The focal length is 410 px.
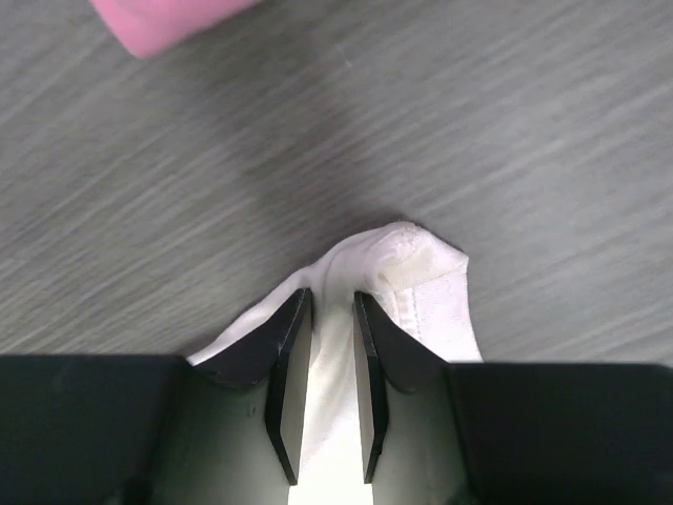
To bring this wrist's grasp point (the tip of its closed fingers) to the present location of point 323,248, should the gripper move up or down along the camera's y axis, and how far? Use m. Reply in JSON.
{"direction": "up", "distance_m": 0.019}

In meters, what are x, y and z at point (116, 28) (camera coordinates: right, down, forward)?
(-0.052, -0.052, 0.095)

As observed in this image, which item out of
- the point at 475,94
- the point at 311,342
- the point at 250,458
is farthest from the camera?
the point at 311,342

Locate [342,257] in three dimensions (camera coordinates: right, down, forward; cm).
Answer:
(0.1, 0.2, 14.3)

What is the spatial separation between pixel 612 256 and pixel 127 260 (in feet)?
0.57

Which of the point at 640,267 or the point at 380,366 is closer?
the point at 380,366

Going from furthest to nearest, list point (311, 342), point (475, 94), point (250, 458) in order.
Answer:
point (311, 342)
point (475, 94)
point (250, 458)

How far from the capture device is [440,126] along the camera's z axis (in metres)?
0.13

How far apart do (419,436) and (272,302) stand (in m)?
0.11

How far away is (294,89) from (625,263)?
0.13 meters

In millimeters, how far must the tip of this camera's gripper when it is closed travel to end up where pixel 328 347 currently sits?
18

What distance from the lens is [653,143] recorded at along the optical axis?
12.9 centimetres

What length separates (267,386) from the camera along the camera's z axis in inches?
2.50

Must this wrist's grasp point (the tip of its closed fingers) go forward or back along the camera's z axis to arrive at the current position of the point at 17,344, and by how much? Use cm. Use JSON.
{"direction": "forward", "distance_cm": 2.1}

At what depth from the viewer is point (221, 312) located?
6.27 inches

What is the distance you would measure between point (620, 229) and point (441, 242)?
0.06 m

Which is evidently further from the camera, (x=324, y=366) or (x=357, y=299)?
(x=324, y=366)

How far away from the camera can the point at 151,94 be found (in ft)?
0.44

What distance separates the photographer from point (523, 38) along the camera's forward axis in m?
0.12

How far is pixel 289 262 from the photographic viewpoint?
0.492 ft

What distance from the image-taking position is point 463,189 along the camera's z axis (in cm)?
13.7

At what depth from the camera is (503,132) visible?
0.428 feet

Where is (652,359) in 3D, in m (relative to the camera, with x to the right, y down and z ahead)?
(0.120, 0.041, 0.155)

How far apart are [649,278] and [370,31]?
127mm

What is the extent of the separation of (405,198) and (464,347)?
0.06 metres

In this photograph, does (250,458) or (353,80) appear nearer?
(250,458)

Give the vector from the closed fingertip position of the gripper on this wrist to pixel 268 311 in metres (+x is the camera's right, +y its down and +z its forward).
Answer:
(-0.023, 0.004, 0.004)
